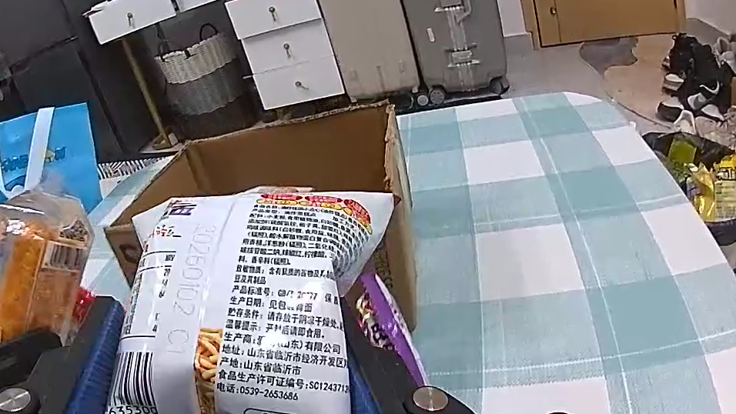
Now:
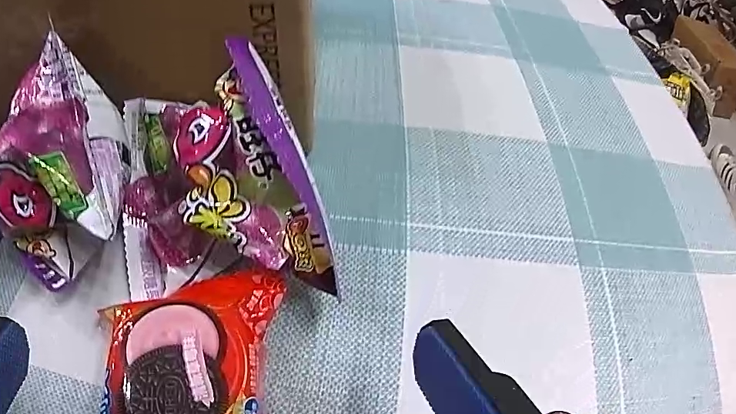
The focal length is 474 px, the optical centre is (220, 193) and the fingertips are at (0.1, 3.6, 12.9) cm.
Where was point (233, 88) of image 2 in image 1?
[367, 305]
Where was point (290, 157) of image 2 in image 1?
[404, 347]
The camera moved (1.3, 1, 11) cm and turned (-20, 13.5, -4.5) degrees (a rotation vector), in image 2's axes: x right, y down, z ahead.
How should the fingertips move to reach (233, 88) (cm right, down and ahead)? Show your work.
Same point in image 1: (367, 305)
Lens distortion: too large to triangulate
Depth: about 16.3 cm
Right of the camera = (x - centre x) * depth / focal length = (233 - 220) * 16.3 / 474 = 0.4 cm
Down from the camera = (y - centre y) * depth / focal length = (88 - 193) * 16.3 / 474 = -3.6 cm
Offset = (right, down, depth) - fingertips = (0.4, -3.6, 16.3) - (0.1, 3.6, 12.9) = (0.3, -7.2, 3.4) cm
Between the fingers? no
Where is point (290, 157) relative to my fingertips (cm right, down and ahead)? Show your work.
Same point in image 1: (404, 347)
Lens distortion: too large to triangulate
Depth: about 15.6 cm
Right of the camera = (x - centre x) * depth / focal length = (290 - 220) * 15.6 / 474 = 2.3 cm
Down from the camera = (y - centre y) * depth / focal length = (157 - 193) * 15.6 / 474 = -1.2 cm
Offset = (right, down, depth) - fingertips = (2.3, -1.2, 15.6) - (0.1, 3.6, 12.9) = (2.2, -4.8, 2.7) cm
Between the fingers? no
